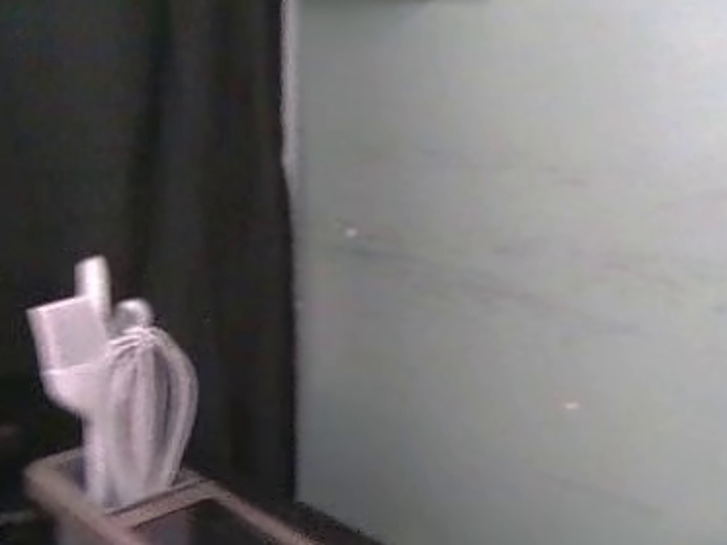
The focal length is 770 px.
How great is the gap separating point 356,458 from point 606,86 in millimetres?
569

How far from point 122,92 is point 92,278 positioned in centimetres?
56.9

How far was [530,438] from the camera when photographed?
85.0cm

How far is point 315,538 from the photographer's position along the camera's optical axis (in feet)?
1.991

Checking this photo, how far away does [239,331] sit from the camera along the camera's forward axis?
102.2 cm

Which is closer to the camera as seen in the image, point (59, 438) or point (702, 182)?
point (702, 182)

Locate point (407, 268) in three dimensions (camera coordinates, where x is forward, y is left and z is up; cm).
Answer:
(92.6, -5.3, 0.3)

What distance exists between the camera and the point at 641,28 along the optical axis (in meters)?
0.711

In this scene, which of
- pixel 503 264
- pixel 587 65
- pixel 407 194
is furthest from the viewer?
pixel 407 194

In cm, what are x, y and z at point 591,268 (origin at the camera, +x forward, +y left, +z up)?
(77.5, -23.0, 0.3)

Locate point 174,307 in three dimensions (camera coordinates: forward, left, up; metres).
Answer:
(1.007, 0.244, -0.047)

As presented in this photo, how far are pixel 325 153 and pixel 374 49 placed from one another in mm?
142

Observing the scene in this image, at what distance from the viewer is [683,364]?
726 millimetres

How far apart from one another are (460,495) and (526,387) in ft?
0.594

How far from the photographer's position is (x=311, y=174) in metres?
1.004

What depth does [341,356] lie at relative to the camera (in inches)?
40.10

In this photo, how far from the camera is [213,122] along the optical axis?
96.0 cm

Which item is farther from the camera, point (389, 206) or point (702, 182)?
point (389, 206)

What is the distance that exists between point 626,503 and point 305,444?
473 mm

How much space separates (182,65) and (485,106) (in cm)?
36.1

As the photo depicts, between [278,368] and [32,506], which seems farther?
[278,368]

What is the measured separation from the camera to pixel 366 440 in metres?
1.013

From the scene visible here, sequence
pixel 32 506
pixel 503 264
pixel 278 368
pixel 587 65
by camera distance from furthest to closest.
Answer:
pixel 278 368
pixel 503 264
pixel 587 65
pixel 32 506
